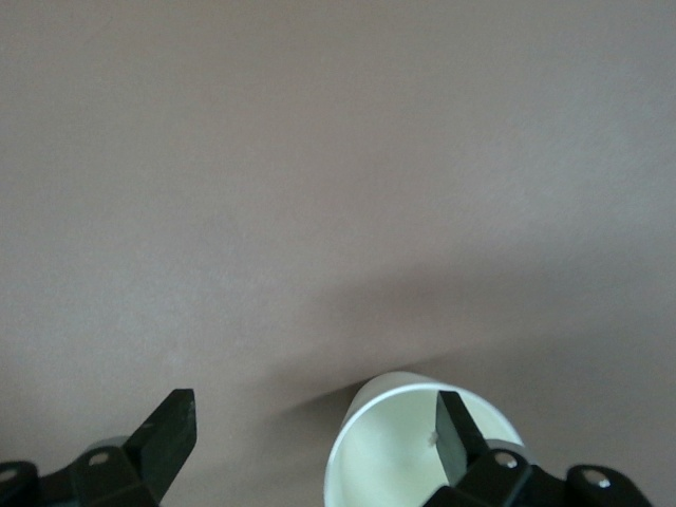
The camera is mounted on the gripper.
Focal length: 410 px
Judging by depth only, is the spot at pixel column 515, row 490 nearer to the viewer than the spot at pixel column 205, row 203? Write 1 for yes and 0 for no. 1
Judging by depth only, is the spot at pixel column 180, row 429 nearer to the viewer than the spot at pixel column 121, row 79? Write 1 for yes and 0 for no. 1
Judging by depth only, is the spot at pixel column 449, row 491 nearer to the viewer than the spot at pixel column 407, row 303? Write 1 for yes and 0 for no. 1
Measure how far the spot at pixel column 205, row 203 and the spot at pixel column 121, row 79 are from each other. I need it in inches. 3.7 in
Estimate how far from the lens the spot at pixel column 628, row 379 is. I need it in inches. 9.1 in
